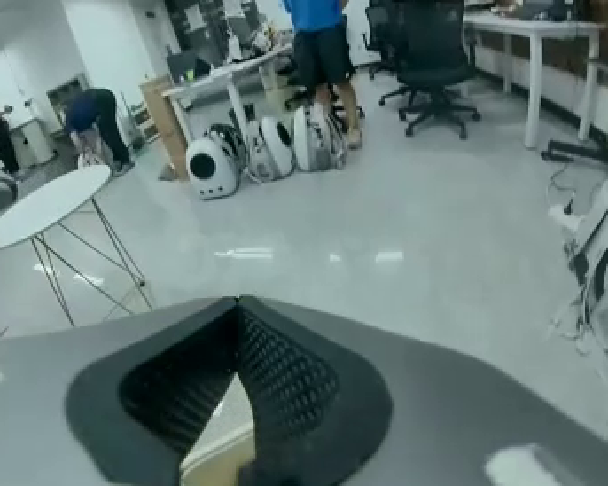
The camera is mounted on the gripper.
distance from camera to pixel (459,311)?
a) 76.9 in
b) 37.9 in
b

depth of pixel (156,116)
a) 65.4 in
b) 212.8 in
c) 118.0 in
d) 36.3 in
a

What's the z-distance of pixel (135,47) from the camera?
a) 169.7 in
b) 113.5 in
b

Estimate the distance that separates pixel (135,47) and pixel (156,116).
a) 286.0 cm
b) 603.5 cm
a

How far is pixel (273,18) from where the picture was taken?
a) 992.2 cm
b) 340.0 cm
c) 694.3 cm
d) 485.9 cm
b

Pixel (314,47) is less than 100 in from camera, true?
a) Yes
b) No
a

